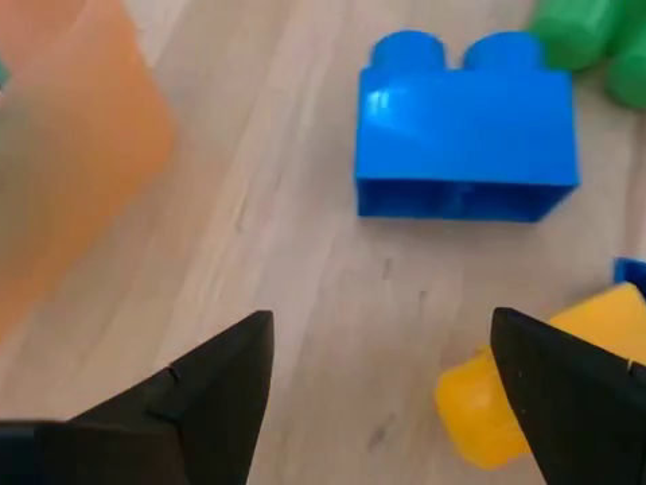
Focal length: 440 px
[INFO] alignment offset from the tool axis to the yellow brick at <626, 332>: right by 62 millimeters, down by 2 millimeters
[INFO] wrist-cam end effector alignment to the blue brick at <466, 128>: right by 29 millimeters, up by 44 millimeters
